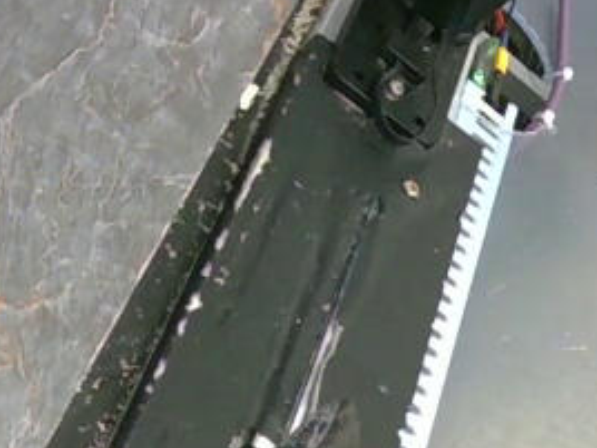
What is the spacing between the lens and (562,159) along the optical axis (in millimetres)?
580

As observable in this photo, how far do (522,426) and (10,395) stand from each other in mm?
245

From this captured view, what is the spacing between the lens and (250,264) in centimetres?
43.4

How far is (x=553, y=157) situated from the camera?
578mm

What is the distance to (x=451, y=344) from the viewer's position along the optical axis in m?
0.47

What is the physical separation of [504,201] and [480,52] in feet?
0.32

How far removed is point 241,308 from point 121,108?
98 millimetres

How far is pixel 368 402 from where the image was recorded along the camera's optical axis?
1.419 ft

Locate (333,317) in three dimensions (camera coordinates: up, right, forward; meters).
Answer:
(-0.043, 0.017, 0.442)

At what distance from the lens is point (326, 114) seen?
0.49m

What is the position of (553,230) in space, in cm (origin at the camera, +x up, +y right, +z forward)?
(-0.3, 14.9, 55.1)

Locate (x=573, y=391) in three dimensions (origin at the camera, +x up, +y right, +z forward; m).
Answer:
(-0.091, 0.150, 0.507)

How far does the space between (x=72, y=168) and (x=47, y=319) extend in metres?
0.07

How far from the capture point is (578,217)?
56.8 cm

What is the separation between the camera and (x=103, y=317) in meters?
0.39

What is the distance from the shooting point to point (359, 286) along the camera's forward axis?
45.8 cm

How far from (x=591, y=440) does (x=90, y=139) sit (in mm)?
293

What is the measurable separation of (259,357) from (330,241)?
0.238 ft
